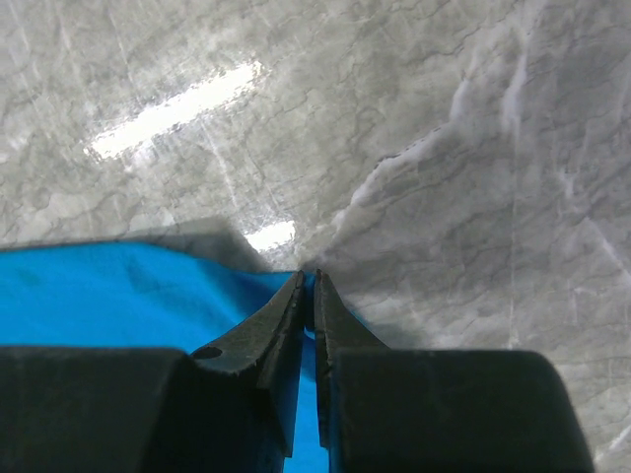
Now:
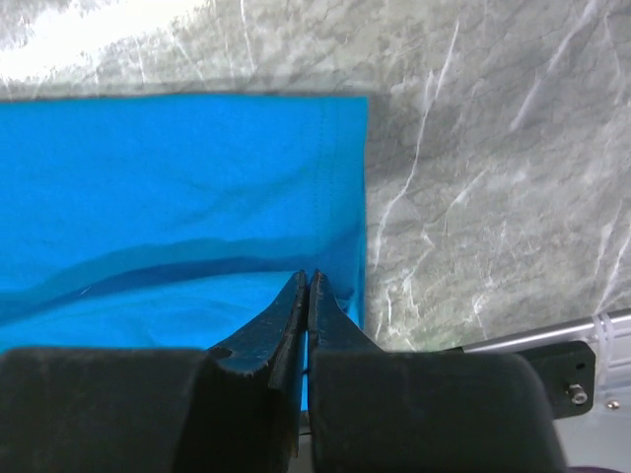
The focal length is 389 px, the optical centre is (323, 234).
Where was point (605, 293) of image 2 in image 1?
out of view
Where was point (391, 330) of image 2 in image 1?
out of view
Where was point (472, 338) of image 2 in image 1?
out of view
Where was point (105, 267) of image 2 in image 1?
out of view
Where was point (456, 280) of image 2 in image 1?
out of view
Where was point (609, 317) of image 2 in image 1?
out of view
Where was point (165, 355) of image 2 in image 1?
on the gripper
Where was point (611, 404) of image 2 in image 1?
out of view
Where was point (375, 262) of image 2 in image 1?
out of view
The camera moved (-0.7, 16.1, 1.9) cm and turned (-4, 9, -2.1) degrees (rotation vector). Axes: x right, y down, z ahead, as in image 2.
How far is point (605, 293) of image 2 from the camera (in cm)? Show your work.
Match in image 1: out of view, so can't triangulate
Estimated depth ≈ 23.8 cm
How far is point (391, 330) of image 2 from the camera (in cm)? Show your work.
Match in image 1: out of view, so can't triangulate
Estimated depth ≈ 25.2 cm
